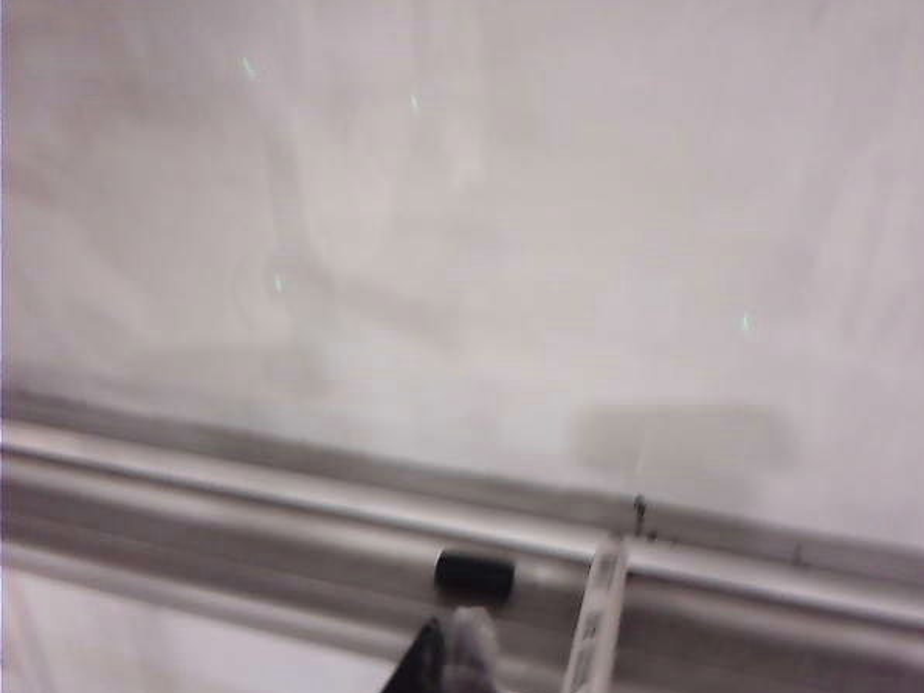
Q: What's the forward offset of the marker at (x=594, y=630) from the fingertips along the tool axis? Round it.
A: About 4 in.
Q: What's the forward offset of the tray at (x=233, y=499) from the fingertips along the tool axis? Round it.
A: About 8 in.
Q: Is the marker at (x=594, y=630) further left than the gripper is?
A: No.
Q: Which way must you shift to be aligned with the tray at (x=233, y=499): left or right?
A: Left.
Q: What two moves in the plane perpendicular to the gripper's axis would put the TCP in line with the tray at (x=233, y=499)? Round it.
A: Left: 5 in; down: 6 in.
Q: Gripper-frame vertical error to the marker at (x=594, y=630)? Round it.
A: Down: 5 in.
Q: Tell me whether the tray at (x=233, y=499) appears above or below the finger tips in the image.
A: Above.
